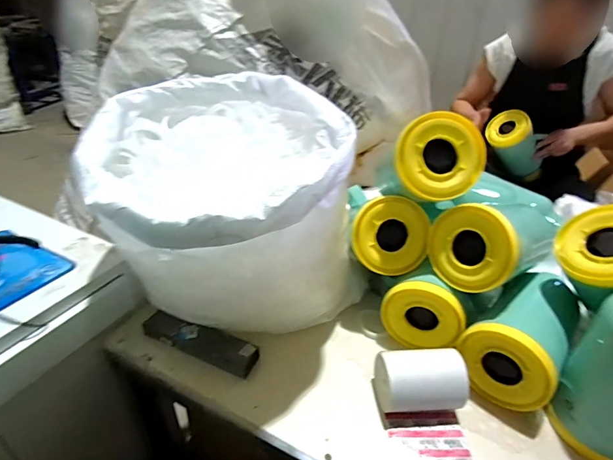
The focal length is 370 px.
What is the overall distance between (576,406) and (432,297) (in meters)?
0.231

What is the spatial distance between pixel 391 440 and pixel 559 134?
3.486 ft

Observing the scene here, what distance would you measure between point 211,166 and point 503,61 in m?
1.126

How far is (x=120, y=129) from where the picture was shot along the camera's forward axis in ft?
1.832

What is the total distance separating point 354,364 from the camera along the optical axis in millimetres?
608

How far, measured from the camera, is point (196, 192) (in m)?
0.448

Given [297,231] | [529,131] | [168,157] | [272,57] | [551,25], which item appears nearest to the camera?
[297,231]

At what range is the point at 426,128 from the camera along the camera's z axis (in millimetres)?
546

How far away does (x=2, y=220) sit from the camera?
68.9 cm

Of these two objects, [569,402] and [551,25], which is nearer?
[569,402]

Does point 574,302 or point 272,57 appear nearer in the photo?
point 574,302

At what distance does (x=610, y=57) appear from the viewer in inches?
43.13

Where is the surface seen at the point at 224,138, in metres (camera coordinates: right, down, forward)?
(-0.122, -0.137, 0.560)

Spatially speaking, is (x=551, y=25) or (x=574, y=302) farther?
(x=551, y=25)

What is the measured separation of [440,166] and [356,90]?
1.344 ft

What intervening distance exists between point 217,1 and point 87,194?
0.574 metres

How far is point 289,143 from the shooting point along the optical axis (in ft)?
1.799

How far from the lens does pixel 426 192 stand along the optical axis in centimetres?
55.3

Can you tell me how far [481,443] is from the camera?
1.638 feet

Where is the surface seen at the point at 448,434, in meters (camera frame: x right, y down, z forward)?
(0.197, 0.285, 0.510)

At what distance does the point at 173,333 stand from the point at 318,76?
612 millimetres

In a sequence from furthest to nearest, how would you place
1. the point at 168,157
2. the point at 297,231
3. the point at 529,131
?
the point at 529,131, the point at 168,157, the point at 297,231

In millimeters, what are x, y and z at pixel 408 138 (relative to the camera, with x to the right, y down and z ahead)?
(152, -136, 549)
